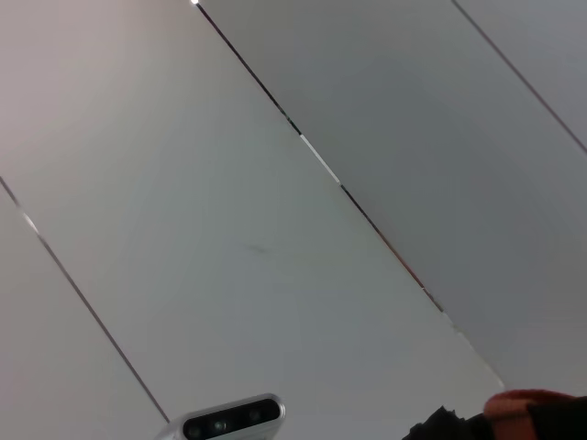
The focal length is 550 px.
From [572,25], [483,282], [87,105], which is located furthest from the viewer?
[87,105]

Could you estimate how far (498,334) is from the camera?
777 millimetres

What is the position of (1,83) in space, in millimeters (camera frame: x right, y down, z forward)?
(-440, -203, 827)

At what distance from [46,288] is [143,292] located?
0.418ft

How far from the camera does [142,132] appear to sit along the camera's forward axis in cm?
83.7

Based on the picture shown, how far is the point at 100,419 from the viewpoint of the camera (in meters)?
0.725

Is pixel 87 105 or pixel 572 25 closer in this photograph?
pixel 572 25

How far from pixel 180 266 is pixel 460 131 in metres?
0.420

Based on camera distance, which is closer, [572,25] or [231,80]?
[572,25]

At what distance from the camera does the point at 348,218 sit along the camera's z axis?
84.7cm

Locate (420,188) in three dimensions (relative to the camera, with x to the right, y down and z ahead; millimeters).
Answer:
(162, -44, 743)

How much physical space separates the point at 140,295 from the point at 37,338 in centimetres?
14.0

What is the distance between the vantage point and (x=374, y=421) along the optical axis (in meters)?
0.774

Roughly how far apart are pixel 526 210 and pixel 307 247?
0.309 m

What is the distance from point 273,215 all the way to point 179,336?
220 millimetres

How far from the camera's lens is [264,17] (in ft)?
2.632

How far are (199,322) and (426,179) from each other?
0.367 m

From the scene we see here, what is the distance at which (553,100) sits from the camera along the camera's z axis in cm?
57.9

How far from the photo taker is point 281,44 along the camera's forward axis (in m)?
0.805

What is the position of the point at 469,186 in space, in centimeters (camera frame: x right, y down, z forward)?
(21.1, -4.3, 69.3)

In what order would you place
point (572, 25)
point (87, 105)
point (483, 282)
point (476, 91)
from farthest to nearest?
1. point (87, 105)
2. point (483, 282)
3. point (476, 91)
4. point (572, 25)

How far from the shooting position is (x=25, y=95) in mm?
828

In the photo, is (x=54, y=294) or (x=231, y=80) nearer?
(x=54, y=294)
